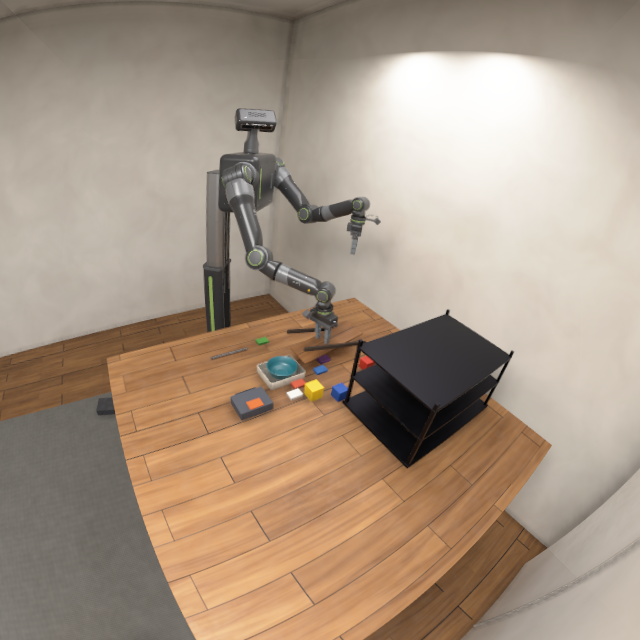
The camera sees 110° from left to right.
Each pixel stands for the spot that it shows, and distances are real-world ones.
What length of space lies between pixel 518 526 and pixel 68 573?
2.359m

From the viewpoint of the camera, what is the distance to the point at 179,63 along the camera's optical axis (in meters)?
1.797

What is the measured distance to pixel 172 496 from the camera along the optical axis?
75.5 centimetres

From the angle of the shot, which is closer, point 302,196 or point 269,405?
point 269,405

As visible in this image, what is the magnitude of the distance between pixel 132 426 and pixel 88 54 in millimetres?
2449

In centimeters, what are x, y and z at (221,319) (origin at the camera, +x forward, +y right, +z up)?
(180.4, -55.1, 0.3)

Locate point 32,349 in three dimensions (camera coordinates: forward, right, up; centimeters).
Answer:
(212.2, -250.3, -25.7)

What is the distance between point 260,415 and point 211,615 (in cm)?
65.7

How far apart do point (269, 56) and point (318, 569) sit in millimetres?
3182

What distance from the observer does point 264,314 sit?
3.057 meters

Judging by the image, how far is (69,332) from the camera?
7.590ft

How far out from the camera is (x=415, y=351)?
1.031 metres

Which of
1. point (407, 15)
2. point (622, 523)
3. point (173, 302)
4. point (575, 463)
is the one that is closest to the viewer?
point (622, 523)

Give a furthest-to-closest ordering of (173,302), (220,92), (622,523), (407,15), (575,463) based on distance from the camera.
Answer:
(173,302) > (220,92) > (407,15) > (575,463) > (622,523)

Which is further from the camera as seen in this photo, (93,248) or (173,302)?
(173,302)

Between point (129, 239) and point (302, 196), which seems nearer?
point (302, 196)

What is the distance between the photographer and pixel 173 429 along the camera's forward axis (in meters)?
0.952

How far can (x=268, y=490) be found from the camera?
0.827m

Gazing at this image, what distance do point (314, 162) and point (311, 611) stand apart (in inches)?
100.13

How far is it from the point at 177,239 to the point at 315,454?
2.274m

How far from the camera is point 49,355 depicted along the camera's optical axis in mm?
2113

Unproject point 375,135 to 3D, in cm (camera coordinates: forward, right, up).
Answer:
(175.9, 33.2, 110.4)

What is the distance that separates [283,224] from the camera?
2.874 meters
